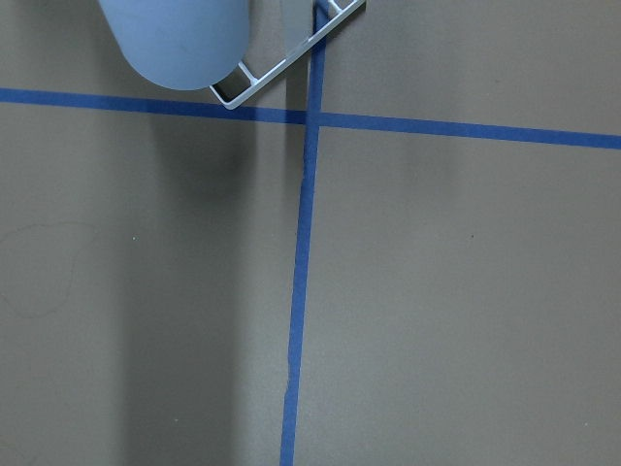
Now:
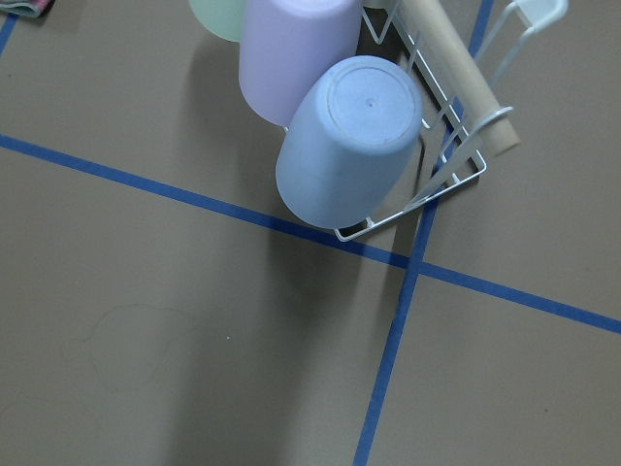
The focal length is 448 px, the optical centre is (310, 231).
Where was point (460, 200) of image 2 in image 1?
[350, 34]
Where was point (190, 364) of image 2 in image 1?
[103, 273]
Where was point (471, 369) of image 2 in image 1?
[390, 213]
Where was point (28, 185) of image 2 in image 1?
out of view
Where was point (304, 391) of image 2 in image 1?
[226, 273]
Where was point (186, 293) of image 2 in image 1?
[78, 202]
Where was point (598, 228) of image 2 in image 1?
[503, 34]
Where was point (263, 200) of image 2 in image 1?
[131, 83]
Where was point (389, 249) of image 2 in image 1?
[283, 106]
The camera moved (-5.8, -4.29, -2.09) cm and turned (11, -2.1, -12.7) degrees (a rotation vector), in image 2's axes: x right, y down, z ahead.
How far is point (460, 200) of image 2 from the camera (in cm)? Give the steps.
Match in image 1: (350, 34)
Lens distortion: small
With the camera's turn undone = (350, 34) rotated by (-11, 2.1, 12.7) degrees = (395, 143)
Parallax in x = 395 - 460 = -65 px
Pixels from centre = 395 - 310 = 85 px
Depth = (focal length * move right - pixels from centre * move ahead) / parallax = (448 * (-5.8) - 85 * (-2.09)) / (-65) = (-2598.4 - (-177.65)) / (-65) = -2420.75 / (-65) = 37.2 cm
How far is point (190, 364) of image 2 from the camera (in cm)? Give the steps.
Match in image 1: (103, 273)
Lens distortion: small
With the camera's turn undone = (103, 273) rotated by (-11, 2.1, 12.7) degrees = (104, 314)
Parallax in x = 104 - 190 = -86 px
Pixels from centre = 104 - 310 = -206 px
Depth = (focal length * move right - pixels from centre * move ahead) / parallax = (448 * (-5.8) - (-206) * (-2.09)) / (-86) = (-2598.4 - 430.54) / (-86) = -3028.94 / (-86) = 35.2 cm
